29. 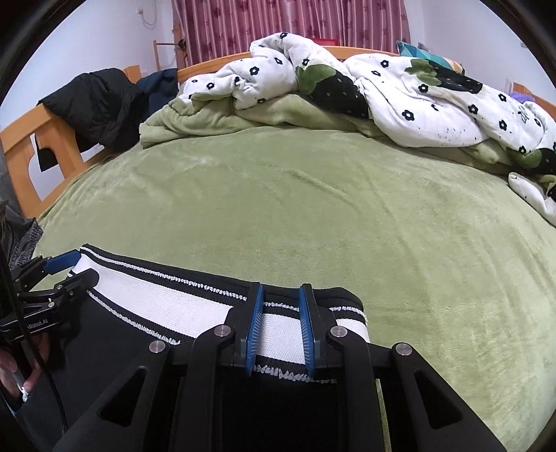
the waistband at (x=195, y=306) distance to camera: 117 millimeters
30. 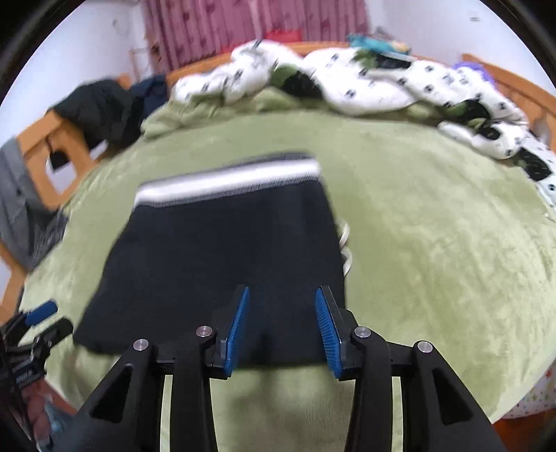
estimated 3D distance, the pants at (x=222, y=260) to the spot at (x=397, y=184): 289 millimeters
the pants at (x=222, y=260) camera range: 205 millimeters
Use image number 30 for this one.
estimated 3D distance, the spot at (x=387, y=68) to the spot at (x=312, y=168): 567 millimeters
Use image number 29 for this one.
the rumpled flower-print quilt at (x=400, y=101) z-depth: 333 millimeters
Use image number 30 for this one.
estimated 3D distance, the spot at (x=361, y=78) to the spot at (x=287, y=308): 683 millimeters
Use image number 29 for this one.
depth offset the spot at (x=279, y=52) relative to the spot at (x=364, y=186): 138 millimeters
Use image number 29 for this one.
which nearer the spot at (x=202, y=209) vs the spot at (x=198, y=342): The spot at (x=198, y=342)
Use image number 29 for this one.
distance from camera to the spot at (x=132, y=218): 270 millimeters
